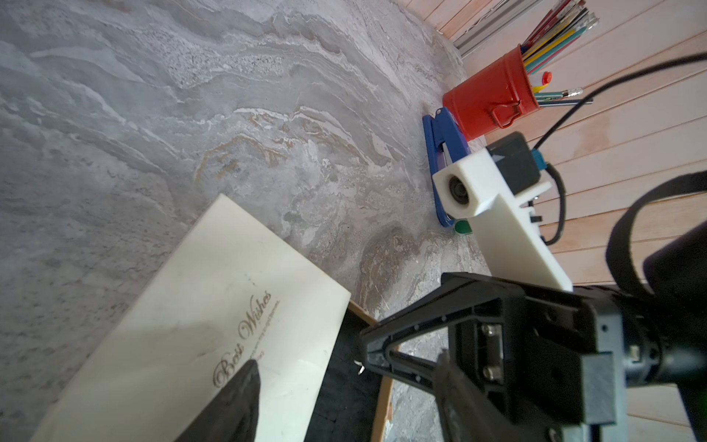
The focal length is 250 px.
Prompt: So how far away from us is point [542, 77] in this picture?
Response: 327 millimetres

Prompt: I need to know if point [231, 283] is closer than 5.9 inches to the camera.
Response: yes

